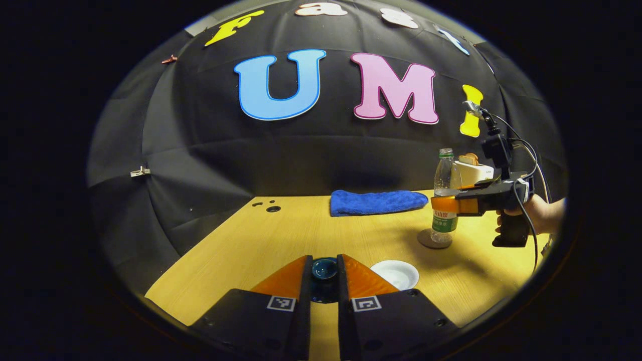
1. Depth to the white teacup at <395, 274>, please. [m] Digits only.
0.194
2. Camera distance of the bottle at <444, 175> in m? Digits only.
0.241
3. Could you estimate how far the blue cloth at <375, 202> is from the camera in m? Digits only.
0.544
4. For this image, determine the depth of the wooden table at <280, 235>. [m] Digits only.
0.394
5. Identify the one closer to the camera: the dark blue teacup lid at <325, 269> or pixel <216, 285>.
dark blue teacup lid at <325, 269>
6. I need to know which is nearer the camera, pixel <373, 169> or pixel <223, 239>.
pixel <223, 239>
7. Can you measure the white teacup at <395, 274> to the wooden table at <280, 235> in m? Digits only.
0.302
